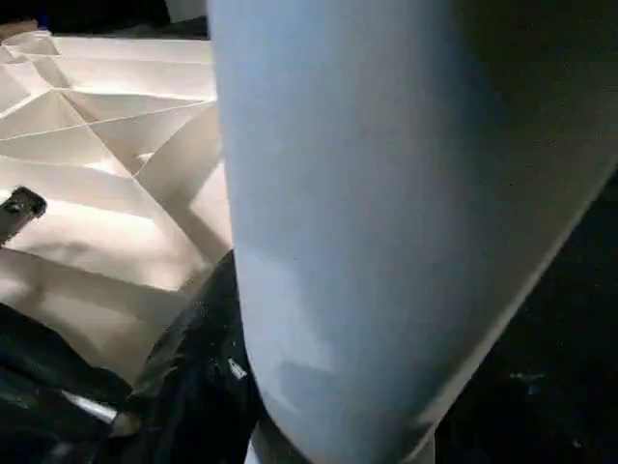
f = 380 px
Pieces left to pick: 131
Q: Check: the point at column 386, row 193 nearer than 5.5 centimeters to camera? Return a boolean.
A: True
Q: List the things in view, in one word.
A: Gripper
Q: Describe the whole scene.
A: A large, smooth, pale curved sheet or surface fills the middle of the view, very close to the camera. Dark gripper-like parts are at the bottom, and to the left is a cream-coloured structure with thin raised walls forming angular compartments. The right side and the top edge are mostly dark.
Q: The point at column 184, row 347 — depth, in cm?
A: Approx. 7.1 centimeters.
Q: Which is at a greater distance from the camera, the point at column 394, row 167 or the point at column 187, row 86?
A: The point at column 187, row 86.
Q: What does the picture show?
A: A close-up of a smooth, pale curved object near dark gripper-like parts, with a cream-coloured structure of raised walls on the left.
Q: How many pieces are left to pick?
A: 131 pieces
